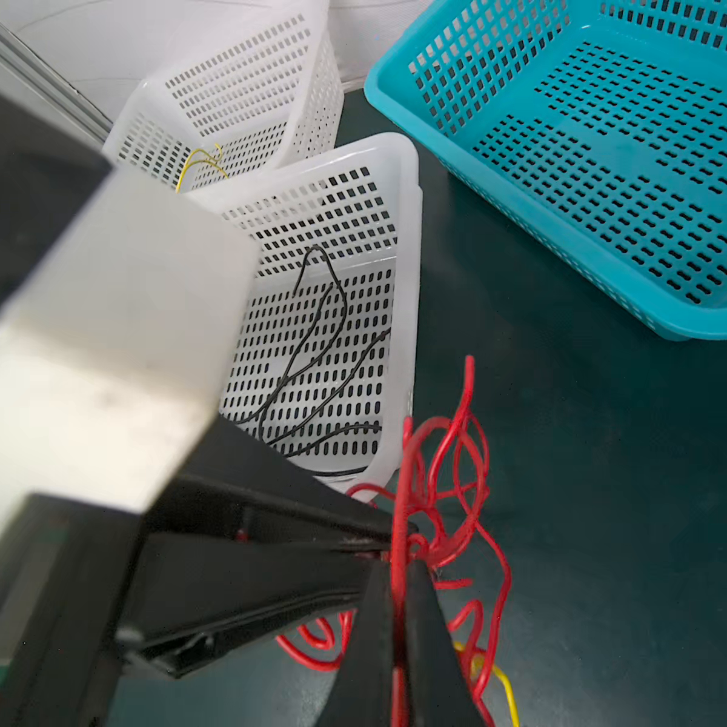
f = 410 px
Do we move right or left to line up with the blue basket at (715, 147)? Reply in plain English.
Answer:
Relative to the gripper, the blue basket at (715, 147) is on the right.
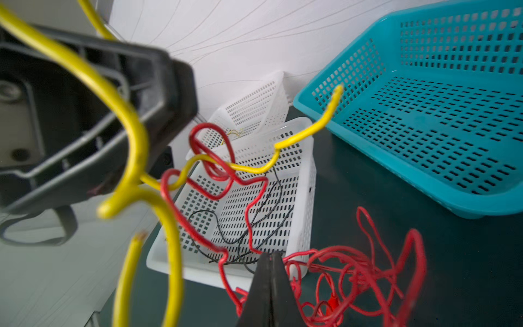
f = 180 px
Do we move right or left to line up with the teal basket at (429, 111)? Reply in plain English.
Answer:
Relative to the gripper, the teal basket at (429, 111) is on the right.
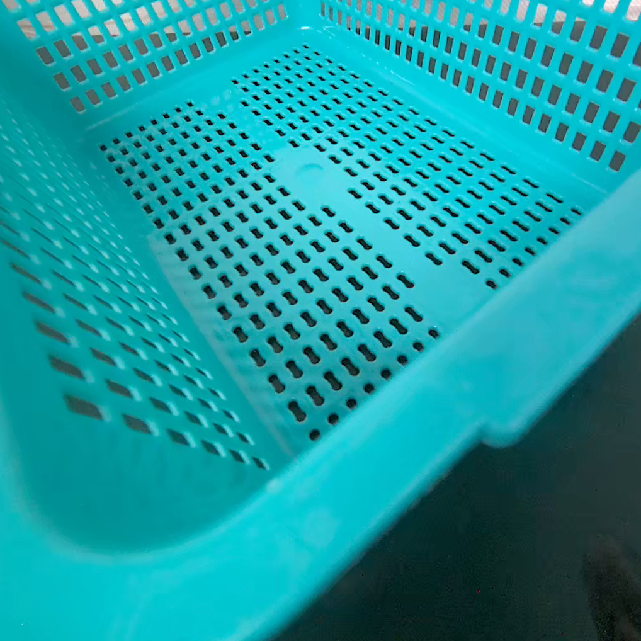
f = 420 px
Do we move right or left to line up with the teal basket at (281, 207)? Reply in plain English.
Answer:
Relative to the gripper, the teal basket at (281, 207) is on the left.
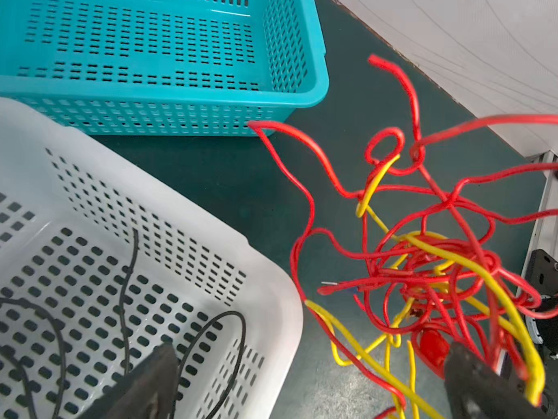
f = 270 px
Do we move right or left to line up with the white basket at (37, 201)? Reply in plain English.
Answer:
Relative to the gripper, the white basket at (37, 201) is on the left.
